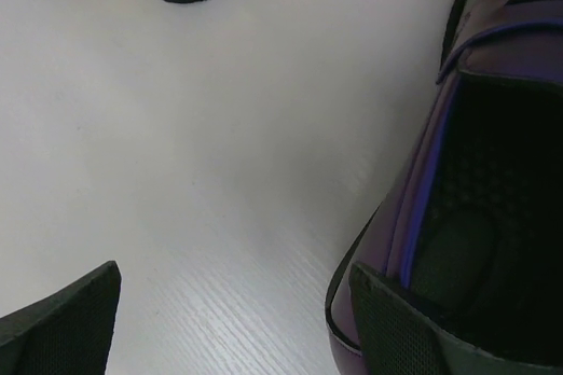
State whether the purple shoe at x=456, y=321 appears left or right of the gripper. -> It's right for the purple shoe at x=456, y=321.
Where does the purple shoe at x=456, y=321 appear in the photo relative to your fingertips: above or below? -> In the photo, the purple shoe at x=456, y=321 is below the fingertips.
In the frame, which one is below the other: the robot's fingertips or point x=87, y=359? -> Point x=87, y=359 appears below the robot's fingertips in the frame.
